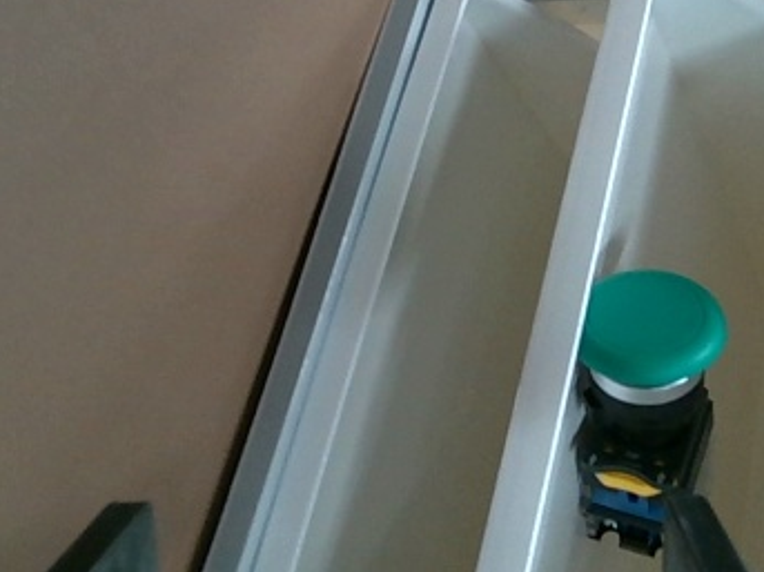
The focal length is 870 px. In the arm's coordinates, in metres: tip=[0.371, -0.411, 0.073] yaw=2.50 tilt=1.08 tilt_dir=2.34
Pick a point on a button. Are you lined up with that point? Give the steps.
Button: at (653, 328)
Going straight down, the gripper lands at: (118, 425)
Gap right in the picture ≈ 0.072 m
Gap up in the picture ≈ 0.017 m
Picture right, in the arm's axes = (cos(yaw), sin(yaw)) = (cos(2.50), sin(2.50)) = (-0.801, 0.598)
Picture up, in the arm's axes = (-sin(yaw), cos(yaw)) = (-0.598, -0.801)
Move = gap right · picture right + gap up · picture up = 0.072 · (-0.801, 0.598) + 0.017 · (-0.598, -0.801) = (-0.068, 0.029) m
New position = tip + move = (0.371, -0.411) + (-0.068, 0.029) = (0.303, -0.382) m
Length of the move = √((-0.068)² + 0.029²) = 0.074 m
Lined up (within 0.02 m)? 0.074 ≥ 0.02, so no
